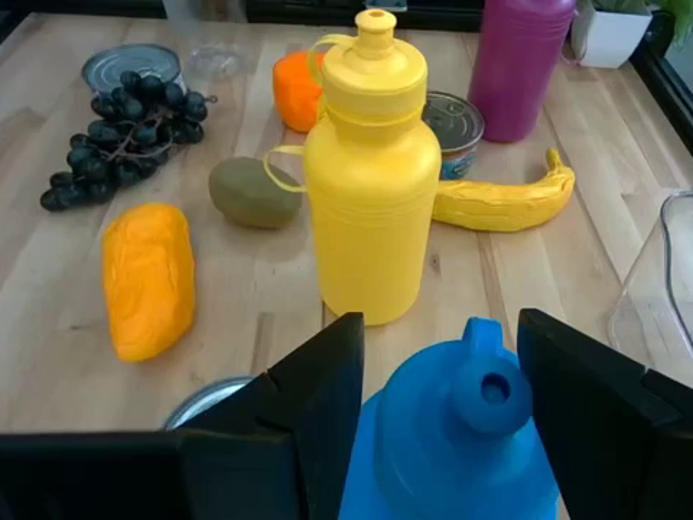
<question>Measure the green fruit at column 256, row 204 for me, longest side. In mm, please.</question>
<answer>I'd say 65 millimeters.</answer>
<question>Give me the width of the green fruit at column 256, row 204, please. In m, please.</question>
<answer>Best guess: 0.043 meters.</answer>
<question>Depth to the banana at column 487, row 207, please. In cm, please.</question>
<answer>36.8 centimeters or so.</answer>
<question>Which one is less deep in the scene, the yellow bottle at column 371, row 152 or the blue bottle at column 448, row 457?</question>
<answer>The blue bottle, by the look of it.</answer>
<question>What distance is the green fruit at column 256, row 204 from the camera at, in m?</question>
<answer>That's 0.344 meters.</answer>
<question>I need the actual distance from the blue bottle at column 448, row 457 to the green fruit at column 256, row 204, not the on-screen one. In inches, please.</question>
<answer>Just about 11.0 inches.</answer>
